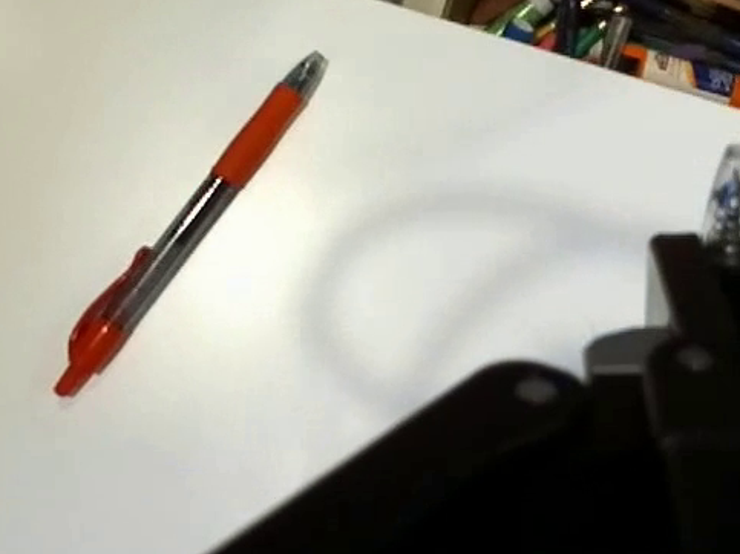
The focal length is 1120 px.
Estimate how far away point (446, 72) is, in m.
0.394
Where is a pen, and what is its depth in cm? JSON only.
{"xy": [123, 305], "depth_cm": 36.8}
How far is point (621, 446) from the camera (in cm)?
12.2
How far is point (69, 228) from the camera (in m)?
0.377
